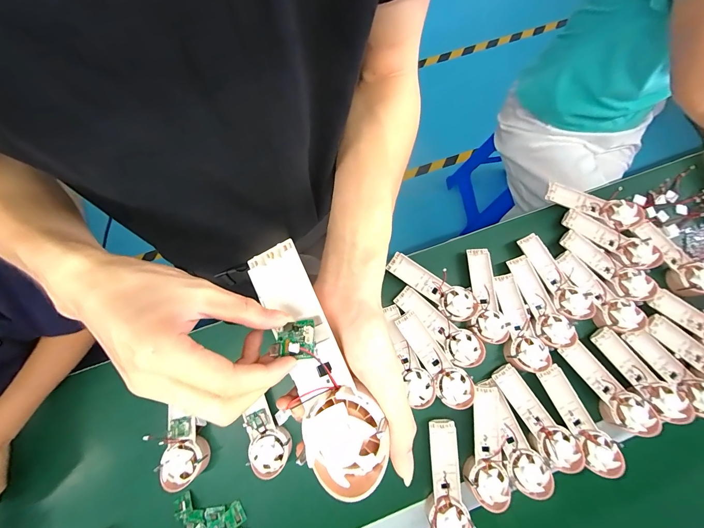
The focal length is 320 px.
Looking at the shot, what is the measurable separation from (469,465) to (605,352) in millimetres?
326

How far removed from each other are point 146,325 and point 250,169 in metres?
0.14

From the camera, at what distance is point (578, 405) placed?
0.54 metres

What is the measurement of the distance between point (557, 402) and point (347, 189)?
21.33 inches

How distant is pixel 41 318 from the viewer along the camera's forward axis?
0.45 metres

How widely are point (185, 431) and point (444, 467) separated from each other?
0.42 m

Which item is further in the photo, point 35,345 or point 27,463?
point 27,463

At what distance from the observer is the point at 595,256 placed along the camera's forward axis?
628mm

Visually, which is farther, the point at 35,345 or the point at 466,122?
the point at 466,122

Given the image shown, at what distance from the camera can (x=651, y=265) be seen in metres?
0.59

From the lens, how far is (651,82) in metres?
0.68

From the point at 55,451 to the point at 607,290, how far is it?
42.74 inches

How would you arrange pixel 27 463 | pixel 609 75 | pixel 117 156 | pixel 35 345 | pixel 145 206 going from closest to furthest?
pixel 117 156
pixel 145 206
pixel 35 345
pixel 27 463
pixel 609 75

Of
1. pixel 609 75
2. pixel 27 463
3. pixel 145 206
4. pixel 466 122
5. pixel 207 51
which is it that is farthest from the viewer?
pixel 466 122

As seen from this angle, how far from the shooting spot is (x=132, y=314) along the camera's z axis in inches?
6.80

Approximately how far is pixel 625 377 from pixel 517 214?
23.59 inches

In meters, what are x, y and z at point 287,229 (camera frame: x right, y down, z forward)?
(-0.069, -0.037, 0.337)

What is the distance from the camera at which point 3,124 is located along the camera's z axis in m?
0.17

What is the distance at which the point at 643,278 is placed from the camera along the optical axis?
58.5cm

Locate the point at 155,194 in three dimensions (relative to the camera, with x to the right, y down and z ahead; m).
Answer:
(-0.151, -0.053, 0.241)

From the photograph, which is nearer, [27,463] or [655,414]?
[655,414]

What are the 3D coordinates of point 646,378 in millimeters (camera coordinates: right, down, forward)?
(521, 203, 557)

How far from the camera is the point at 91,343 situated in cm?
55.9
